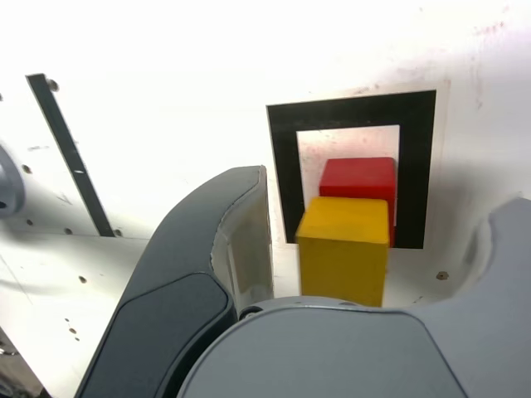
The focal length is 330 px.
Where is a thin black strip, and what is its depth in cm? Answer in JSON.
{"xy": [37, 82], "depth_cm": 25.0}
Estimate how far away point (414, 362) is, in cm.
5.1
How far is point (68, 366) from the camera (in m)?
0.486
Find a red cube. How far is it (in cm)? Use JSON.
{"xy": [363, 177], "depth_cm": 18.0}
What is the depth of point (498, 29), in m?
0.156
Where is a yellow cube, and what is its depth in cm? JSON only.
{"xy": [343, 231], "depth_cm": 15.2}
